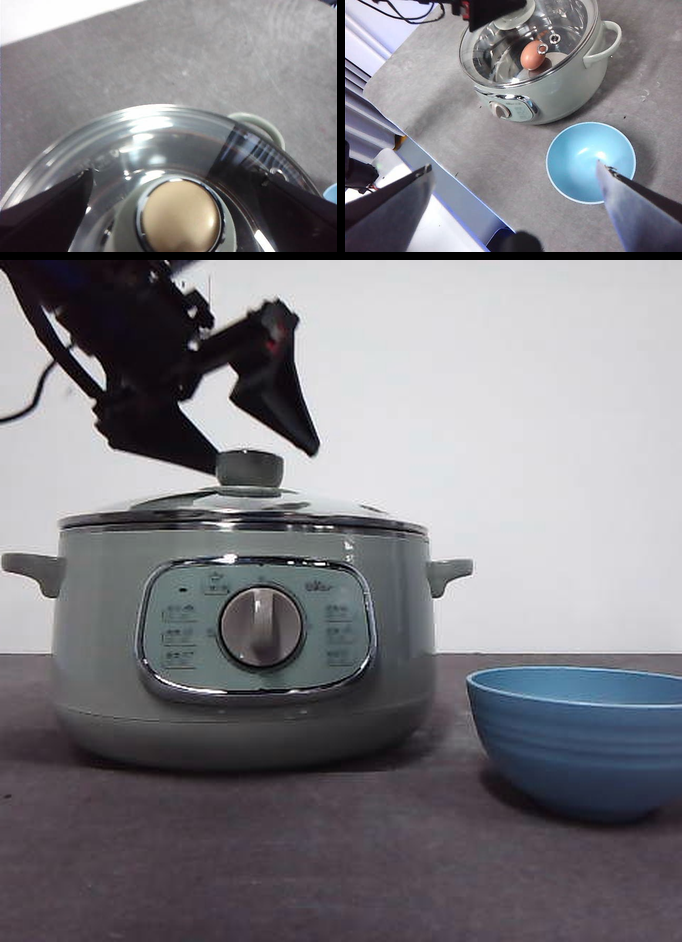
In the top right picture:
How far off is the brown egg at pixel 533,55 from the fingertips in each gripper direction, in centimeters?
2.9 to the right; 3.5 up; 33.2 forward
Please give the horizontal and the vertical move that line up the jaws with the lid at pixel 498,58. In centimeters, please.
3.9 to the left; 2.3 up
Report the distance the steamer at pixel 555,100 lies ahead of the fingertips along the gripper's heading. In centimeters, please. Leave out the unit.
24.2
